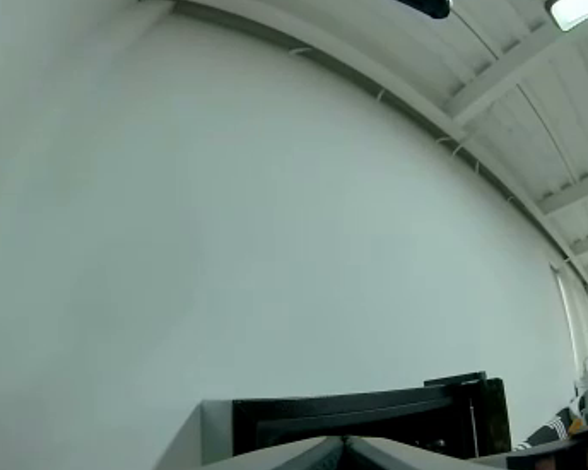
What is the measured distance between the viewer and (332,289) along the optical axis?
0.824 metres

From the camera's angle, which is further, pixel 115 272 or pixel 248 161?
pixel 248 161

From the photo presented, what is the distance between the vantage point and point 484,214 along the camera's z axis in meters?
1.841

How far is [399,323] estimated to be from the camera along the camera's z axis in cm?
86.1

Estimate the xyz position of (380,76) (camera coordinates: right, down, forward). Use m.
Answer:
(0.593, -1.244, 1.875)

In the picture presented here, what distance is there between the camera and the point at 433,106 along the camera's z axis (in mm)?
1999

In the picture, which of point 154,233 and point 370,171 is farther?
point 370,171

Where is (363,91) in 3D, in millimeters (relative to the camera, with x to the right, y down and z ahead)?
(482, -1126, 1941)

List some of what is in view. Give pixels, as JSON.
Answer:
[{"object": "fridge", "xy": [344, 417]}]

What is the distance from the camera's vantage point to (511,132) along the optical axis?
2226 mm

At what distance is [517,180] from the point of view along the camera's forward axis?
8.807ft

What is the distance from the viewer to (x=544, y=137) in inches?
83.90

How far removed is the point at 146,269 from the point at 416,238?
112.4 centimetres

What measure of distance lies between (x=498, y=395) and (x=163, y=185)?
3.144 ft

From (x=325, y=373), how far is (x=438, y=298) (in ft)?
2.322

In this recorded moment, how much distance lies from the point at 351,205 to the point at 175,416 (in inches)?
37.89

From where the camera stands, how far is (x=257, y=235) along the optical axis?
2.683 ft

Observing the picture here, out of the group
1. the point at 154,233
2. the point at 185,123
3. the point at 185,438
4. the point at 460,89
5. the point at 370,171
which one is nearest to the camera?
the point at 185,438
